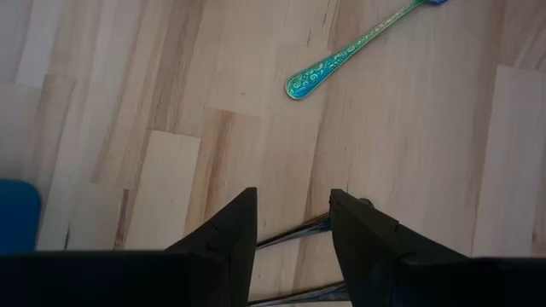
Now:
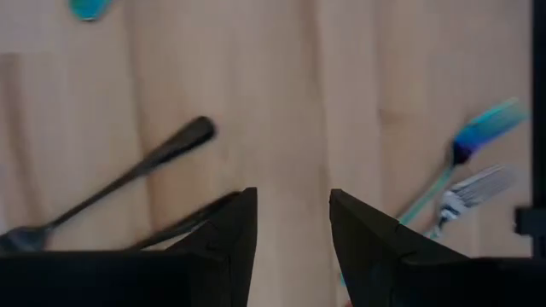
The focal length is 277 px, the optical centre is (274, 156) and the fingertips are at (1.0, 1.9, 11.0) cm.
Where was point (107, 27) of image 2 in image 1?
[309, 106]
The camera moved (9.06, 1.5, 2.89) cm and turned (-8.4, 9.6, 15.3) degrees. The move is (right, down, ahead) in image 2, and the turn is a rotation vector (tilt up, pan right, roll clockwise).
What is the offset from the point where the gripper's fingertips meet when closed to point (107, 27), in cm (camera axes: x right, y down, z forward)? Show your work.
Same point in image 1: (309, 106)
Lens distortion: small
With the camera's turn undone = (309, 106) rotated by (8.4, -9.6, -15.3) degrees = (243, 62)
Parallax in x = 243 - 107 = 136 px
Pixels from centre = 243 - 274 = -31 px
Depth = (focal length * move right - pixels from centre * move ahead) / parallax = (277 * 9.06 - (-31) * 2.89) / 136 = (2509.62 - (-89.59)) / 136 = 2599.21 / 136 = 19.1 cm
Right of the camera ~ -11.7 cm
Down from the camera ~ -9.0 cm
From the fingertips = (right, down, depth) - fingertips = (-11.7, -9.0, 19.1) - (1.0, 1.9, 11.0) = (-12.7, -10.9, 8.1) cm
Between the fingers? no
